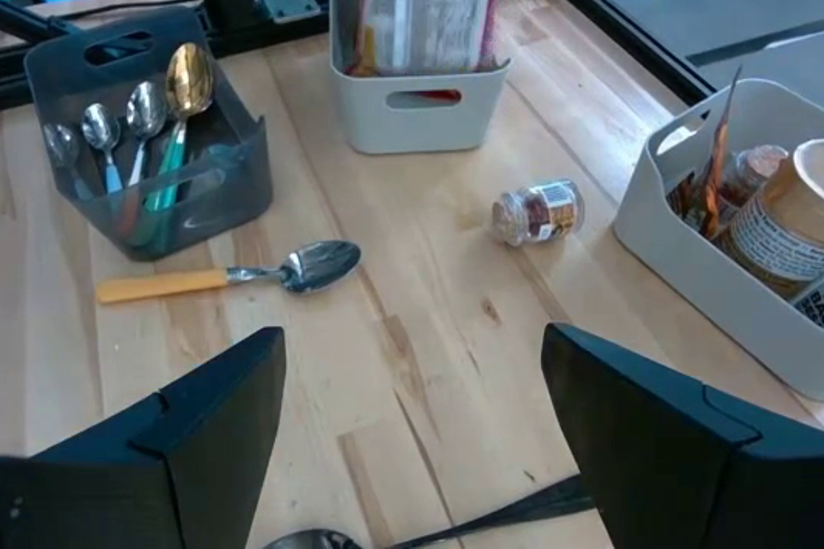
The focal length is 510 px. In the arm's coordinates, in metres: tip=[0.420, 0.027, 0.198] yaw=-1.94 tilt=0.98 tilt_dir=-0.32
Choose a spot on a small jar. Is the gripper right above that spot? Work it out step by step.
Small jar: at (537, 214)
Going straight down, the gripper lands at: (425, 518)
Gap right in the picture ≈ 0.088 m
Gap up in the picture ≈ 0.187 m
Picture right, in the arm's axes = (cos(yaw), sin(yaw)) = (cos(-1.94), sin(-1.94)) = (-0.361, -0.933)
Picture up, in the arm's axes = (-sin(yaw), cos(yaw)) = (0.933, -0.361)
Move = gap right * picture right + gap up * picture up = 0.088 * (-0.361, -0.933) + 0.187 * (0.933, -0.361) = (0.143, -0.150) m
New position = tip + move = (0.420, 0.027) + (0.143, -0.150) = (0.563, -0.123) m
Length of the move = sqrt(0.143^2 + (-0.150)^2) = 0.207 m
Lined up (within 0.02 m)? 0.207 >= 0.02, so no
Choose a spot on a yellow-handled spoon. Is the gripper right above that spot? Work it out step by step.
Yellow-handled spoon: at (323, 262)
Going straight down, the gripper lands at: (425, 518)
Gap right in the picture ≈ -0.063 m
Gap up in the picture ≈ 0.161 m
Picture right, in the arm's axes = (cos(yaw), sin(yaw)) = (cos(-1.94), sin(-1.94)) = (-0.361, -0.933)
Picture up, in the arm's axes = (-sin(yaw), cos(yaw)) = (0.933, -0.361)
Move = gap right * picture right + gap up * picture up = -0.063 * (-0.361, -0.933) + 0.161 * (0.933, -0.361) = (0.173, 0.001) m
New position = tip + move = (0.420, 0.027) + (0.173, 0.001) = (0.593, 0.028) m
Length of the move = sqrt(0.173^2 + 0.001^2) = 0.173 m
Lined up (within 0.02 m)? 0.173 >= 0.02, so no
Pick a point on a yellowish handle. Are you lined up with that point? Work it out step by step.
Yellowish handle: at (161, 285)
Going straight down, the gripper lands at: (425, 518)
Gap right in the picture ≈ -0.180 m
Gap up in the picture ≈ 0.148 m
Picture right, in the arm's axes = (cos(yaw), sin(yaw)) = (cos(-1.94), sin(-1.94)) = (-0.361, -0.933)
Picture up, in the arm's axes = (-sin(yaw), cos(yaw)) = (0.933, -0.361)
Move = gap right * picture right + gap up * picture up = -0.180 * (-0.361, -0.933) + 0.148 * (0.933, -0.361) = (0.203, 0.115) m
New position = tip + move = (0.420, 0.027) + (0.203, 0.115) = (0.623, 0.142) m
Length of the move = sqrt(0.203^2 + 0.115^2) = 0.233 m
Lined up (within 0.02 m)? 0.233 >= 0.02, so no
